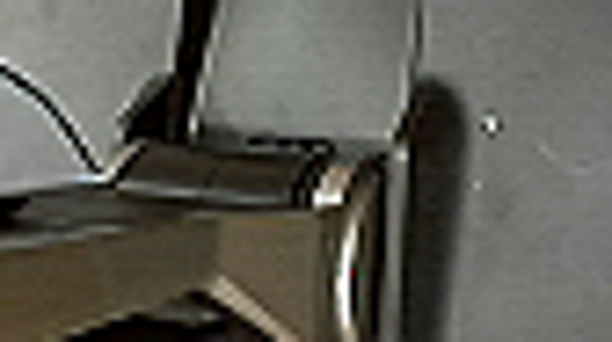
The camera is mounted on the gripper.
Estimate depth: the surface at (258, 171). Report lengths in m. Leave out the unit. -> 0.363
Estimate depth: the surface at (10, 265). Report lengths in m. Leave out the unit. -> 0.195
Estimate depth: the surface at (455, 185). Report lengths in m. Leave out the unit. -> 0.404
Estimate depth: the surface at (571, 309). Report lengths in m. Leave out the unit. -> 0.376
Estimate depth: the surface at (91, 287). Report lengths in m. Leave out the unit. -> 0.224
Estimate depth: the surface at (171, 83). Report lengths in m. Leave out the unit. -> 0.511
